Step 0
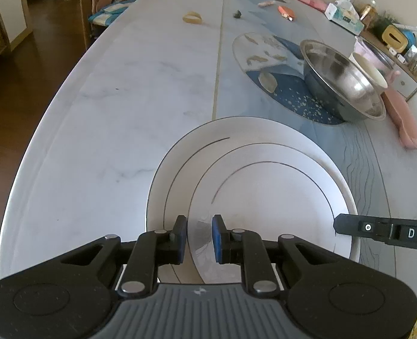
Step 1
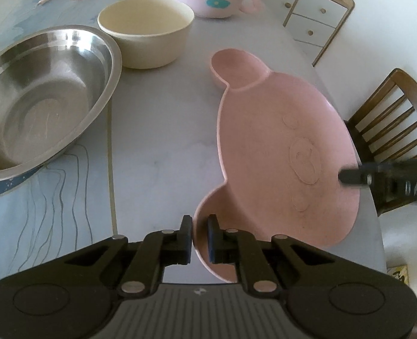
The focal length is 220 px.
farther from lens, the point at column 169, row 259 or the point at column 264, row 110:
the point at column 264, row 110
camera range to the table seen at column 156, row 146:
0.202 meters
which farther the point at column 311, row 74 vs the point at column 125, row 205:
the point at column 311, row 74
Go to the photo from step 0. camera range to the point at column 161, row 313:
0.050 meters
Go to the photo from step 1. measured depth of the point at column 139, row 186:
0.182 meters
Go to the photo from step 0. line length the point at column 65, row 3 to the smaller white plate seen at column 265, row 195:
2.924 meters
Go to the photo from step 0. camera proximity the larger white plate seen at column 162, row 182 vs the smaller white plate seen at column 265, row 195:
the larger white plate
